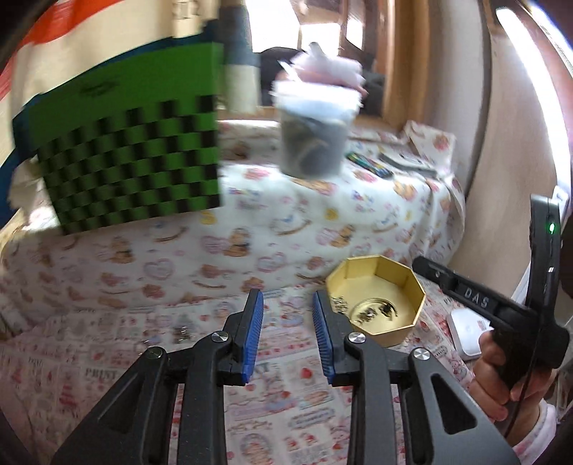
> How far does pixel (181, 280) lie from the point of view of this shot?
about 23.7 centimetres
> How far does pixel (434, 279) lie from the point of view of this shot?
about 16.3 centimetres
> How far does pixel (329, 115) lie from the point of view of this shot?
about 18.6 centimetres
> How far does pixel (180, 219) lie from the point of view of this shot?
about 19.0 centimetres
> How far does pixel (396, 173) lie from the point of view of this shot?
about 26.6 centimetres
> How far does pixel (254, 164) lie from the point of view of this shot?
about 25.5 centimetres
